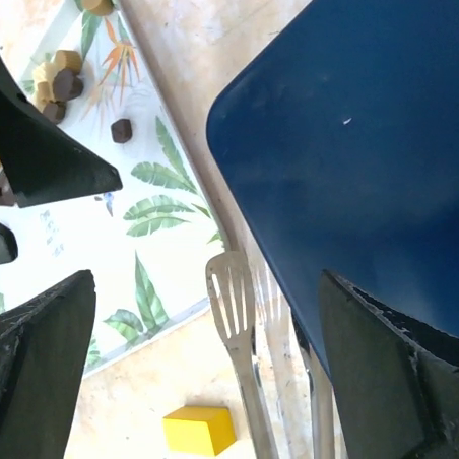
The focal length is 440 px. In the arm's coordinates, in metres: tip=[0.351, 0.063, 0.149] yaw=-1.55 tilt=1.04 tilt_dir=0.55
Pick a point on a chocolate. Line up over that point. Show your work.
Chocolate: pixel (121, 128)
Spot straight below the gripper: (302, 260)
Offset right in the image ≈ -0.199 m
Offset up in the image ≈ 0.088 m
Image right, in the arm's axes = (cos(yaw), sin(yaw)) = (cos(-1.55), sin(-1.55)) = (0.021, -1.000)
Image up, in the arm's axes = (-sin(yaw), cos(yaw)) = (1.000, 0.021)
Move = offset right × image right + offset up × image up = -0.199 × (0.021, -1.000) + 0.088 × (1.000, 0.021) = (0.084, 0.201) m
New position = tip + move = (0.351, 0.063) + (0.084, 0.201) = (0.435, 0.264) m
Length of the move = √(0.084² + 0.201²) = 0.218 m
Lined up to begin with (within 0.02 m)? 0.218 ≥ 0.02, so no
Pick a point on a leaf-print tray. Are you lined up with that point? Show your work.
Leaf-print tray: pixel (138, 235)
Spot straight below the gripper: (302, 260)
Offset right in the image ≈ -0.190 m
Offset up in the image ≈ -0.001 m
Image right, in the arm's axes = (cos(yaw), sin(yaw)) = (cos(-1.55), sin(-1.55)) = (0.021, -1.000)
Image up, in the arm's axes = (-sin(yaw), cos(yaw)) = (1.000, 0.021)
Move = offset right × image right + offset up × image up = -0.190 × (0.021, -1.000) + (-0.001) × (1.000, 0.021) = (-0.005, 0.190) m
New position = tip + move = (0.351, 0.063) + (-0.005, 0.190) = (0.346, 0.253) m
Length of the move = √((-0.005)² + 0.190²) = 0.190 m
Lined up (within 0.02 m)? 0.190 ≥ 0.02, so no
